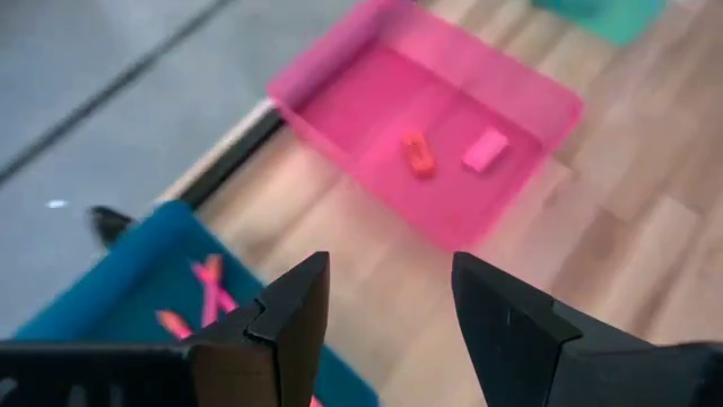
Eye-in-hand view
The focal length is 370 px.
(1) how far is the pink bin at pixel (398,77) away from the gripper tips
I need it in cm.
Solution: Approximately 37.7 centimetres
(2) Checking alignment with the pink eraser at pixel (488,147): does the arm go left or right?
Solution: Right
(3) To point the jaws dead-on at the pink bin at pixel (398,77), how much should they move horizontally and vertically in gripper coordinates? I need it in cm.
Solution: 3.0 centimetres to the right / 5.2 centimetres up
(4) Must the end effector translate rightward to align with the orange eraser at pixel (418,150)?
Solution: Yes
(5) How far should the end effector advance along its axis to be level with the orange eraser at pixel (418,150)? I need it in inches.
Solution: Approximately 11.6 inches
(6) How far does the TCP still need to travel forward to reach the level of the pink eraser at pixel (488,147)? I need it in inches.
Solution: Approximately 11.5 inches
